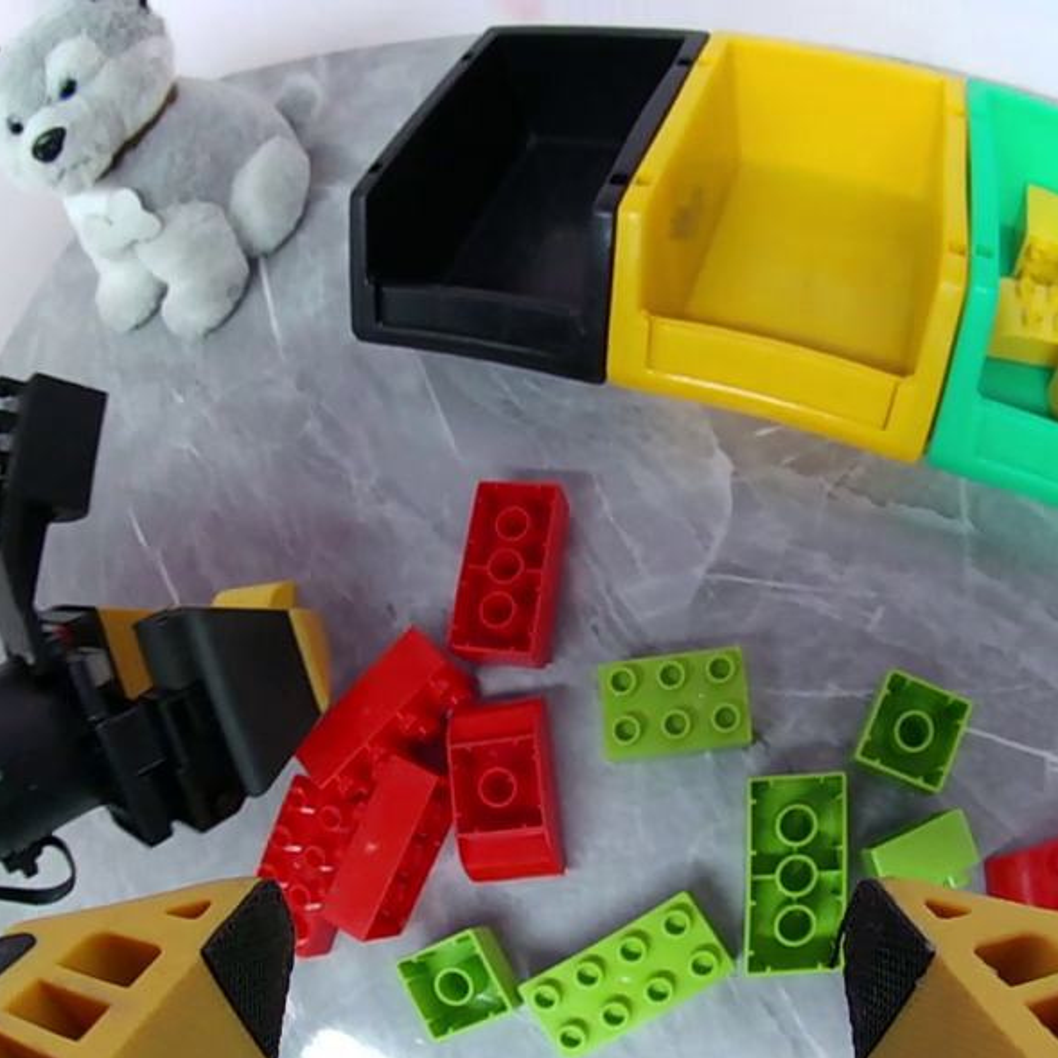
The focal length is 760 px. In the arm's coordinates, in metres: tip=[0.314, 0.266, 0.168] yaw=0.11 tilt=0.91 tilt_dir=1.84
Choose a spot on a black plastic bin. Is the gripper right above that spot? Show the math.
Black plastic bin: pixel (484, 214)
Going straight down, the gripper lands at: (673, 886)
Gap right in the picture ≈ -0.073 m
Gap up in the picture ≈ 0.314 m
Picture right, in the arm's axes = (cos(yaw), sin(yaw)) = (cos(0.11), sin(0.11)) = (0.994, 0.110)
Picture up, in the arm's axes = (-sin(yaw), cos(yaw)) = (-0.110, 0.994)
Move = gap right × picture right + gap up × picture up = -0.073 × (0.994, 0.110) + 0.314 × (-0.110, 0.994) = (-0.107, 0.304) m
Target = tip + move = (0.314, 0.266) + (-0.107, 0.304) = (0.207, 0.570) m
Length of the move = √((-0.107)² + 0.304²) = 0.322 m
Lined up (within 0.02 m)? 0.322 ≥ 0.02, so no
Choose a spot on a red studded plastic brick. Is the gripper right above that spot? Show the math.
Red studded plastic brick: pixel (503, 620)
Going straight down, the gripper lands at: (673, 886)
Gap right in the picture ≈ -0.055 m
Gap up in the picture ≈ 0.095 m
Picture right, in the arm's axes = (cos(yaw), sin(yaw)) = (cos(0.11), sin(0.11)) = (0.994, 0.110)
Picture up, in the arm's axes = (-sin(yaw), cos(yaw)) = (-0.110, 0.994)
Move = gap right × picture right + gap up × picture up = -0.055 × (0.994, 0.110) + 0.095 × (-0.110, 0.994) = (-0.065, 0.088) m
Target = tip + move = (0.314, 0.266) + (-0.065, 0.088) = (0.249, 0.354) m
Length of the move = √((-0.065)² + 0.088²) = 0.109 m
Lined up (within 0.02 m)? 0.109 ≥ 0.02, so no
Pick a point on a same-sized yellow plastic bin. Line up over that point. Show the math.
Same-sized yellow plastic bin: pixel (793, 229)
Going straight down, the gripper lands at: (673, 886)
Gap right in the picture ≈ 0.078 m
Gap up in the picture ≈ 0.275 m
Picture right, in the arm's axes = (cos(yaw), sin(yaw)) = (cos(0.11), sin(0.11)) = (0.994, 0.110)
Picture up, in the arm's axes = (-sin(yaw), cos(yaw)) = (-0.110, 0.994)
Move = gap right × picture right + gap up × picture up = 0.078 × (0.994, 0.110) + 0.275 × (-0.110, 0.994) = (0.047, 0.282) m
Target = tip + move = (0.314, 0.266) + (0.047, 0.282) = (0.361, 0.548) m
Length of the move = √(0.047² + 0.282²) = 0.286 m
Already lined up (within 0.02 m)? 0.286 ≥ 0.02, so no
